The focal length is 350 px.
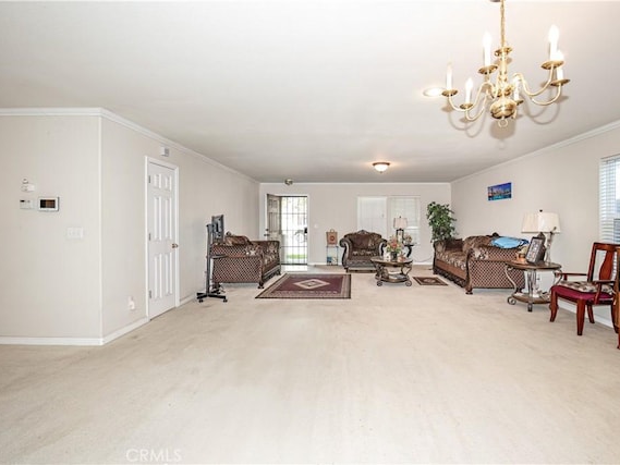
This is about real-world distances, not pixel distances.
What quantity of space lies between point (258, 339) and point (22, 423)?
6.23ft

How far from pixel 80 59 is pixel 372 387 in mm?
3127

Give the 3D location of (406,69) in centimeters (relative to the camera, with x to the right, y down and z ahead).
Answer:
(73, -122, 259)

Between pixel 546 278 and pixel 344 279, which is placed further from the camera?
pixel 344 279

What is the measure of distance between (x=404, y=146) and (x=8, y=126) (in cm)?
477

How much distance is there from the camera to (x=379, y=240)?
8969 millimetres

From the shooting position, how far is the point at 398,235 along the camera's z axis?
9.51 metres

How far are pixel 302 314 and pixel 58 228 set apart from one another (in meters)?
2.87

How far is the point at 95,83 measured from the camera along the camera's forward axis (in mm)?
2952

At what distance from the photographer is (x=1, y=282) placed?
12.2 feet

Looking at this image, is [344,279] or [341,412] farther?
[344,279]

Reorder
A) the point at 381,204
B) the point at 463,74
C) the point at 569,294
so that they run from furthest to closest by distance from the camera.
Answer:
the point at 381,204 → the point at 569,294 → the point at 463,74

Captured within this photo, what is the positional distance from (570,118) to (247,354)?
13.8 feet

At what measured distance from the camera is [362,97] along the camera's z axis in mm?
3185

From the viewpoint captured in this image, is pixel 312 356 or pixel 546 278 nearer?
pixel 312 356

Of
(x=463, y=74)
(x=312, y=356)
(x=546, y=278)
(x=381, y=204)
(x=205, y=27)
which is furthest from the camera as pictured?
(x=381, y=204)

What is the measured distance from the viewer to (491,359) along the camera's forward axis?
303 centimetres

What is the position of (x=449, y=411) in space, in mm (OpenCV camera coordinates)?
(903, 1154, 2226)

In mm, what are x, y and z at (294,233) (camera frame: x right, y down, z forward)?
(-432, 34, 10325)

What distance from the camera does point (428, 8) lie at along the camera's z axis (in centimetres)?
184

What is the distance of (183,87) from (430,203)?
8144 mm

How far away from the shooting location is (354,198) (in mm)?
10016

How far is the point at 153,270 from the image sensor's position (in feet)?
15.2
